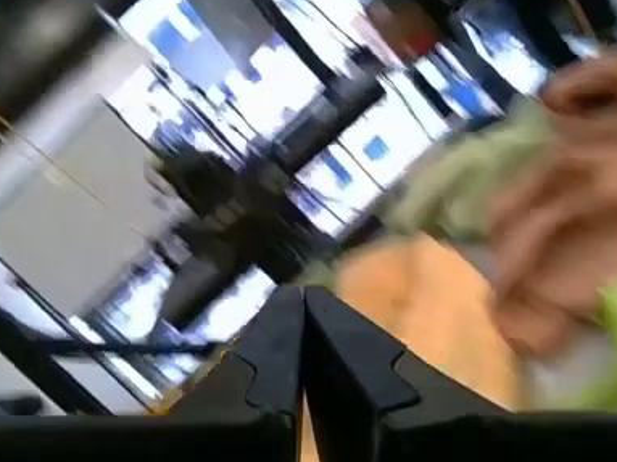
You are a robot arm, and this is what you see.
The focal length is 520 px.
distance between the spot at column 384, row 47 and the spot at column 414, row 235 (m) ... 1.84
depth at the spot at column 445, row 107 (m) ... 2.56
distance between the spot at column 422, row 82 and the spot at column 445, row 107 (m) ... 0.16
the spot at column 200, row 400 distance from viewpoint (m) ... 0.06
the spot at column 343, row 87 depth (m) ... 1.20
